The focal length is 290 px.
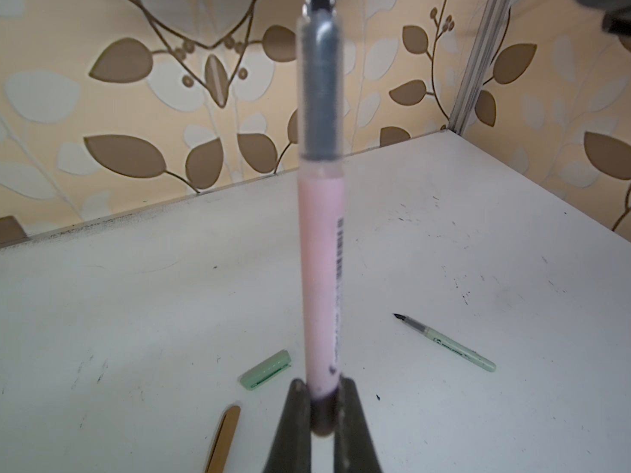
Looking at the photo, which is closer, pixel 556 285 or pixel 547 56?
pixel 556 285

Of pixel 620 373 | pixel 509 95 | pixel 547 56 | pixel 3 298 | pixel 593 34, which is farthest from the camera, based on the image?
pixel 509 95

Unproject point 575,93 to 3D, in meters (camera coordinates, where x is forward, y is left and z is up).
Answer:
(0.537, -0.503, 0.259)

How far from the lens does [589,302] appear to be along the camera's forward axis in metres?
0.39

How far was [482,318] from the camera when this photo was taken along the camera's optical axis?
1.229 ft

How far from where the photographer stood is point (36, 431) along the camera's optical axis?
0.30 meters

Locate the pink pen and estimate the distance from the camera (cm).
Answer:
[319, 266], 6.7 cm

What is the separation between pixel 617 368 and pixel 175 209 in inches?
26.27

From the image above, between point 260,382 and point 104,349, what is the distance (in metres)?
0.20

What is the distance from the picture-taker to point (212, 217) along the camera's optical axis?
1.674 feet

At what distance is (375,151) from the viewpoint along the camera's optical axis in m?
0.66

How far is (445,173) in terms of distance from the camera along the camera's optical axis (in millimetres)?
605

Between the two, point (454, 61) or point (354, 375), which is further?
point (454, 61)

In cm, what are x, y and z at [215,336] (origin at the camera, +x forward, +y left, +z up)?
(36.2, 12.3, -11.6)

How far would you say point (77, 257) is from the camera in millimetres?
450

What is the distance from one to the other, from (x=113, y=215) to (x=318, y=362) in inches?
23.31

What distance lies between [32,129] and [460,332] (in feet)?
2.11

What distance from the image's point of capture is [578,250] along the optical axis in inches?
17.98
